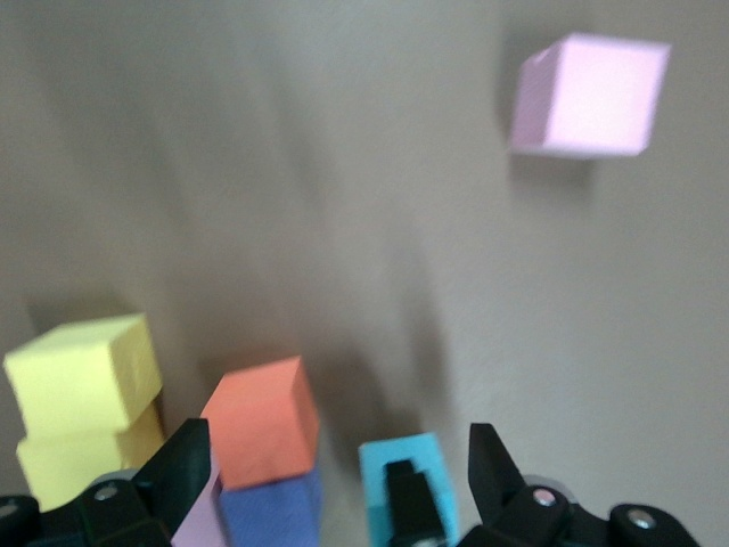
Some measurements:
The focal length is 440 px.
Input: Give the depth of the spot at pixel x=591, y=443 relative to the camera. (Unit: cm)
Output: I'd estimate 37.3 centimetres.
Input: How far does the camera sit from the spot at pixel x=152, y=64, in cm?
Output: The depth is 28.9 centimetres.
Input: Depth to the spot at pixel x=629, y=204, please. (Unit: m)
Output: Maybe 0.331 metres.
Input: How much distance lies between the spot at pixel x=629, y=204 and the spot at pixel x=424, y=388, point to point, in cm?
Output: 21.0 centimetres or so.
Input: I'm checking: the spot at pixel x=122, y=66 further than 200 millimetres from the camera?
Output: Yep
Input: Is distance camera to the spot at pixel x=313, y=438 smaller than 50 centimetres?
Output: Yep
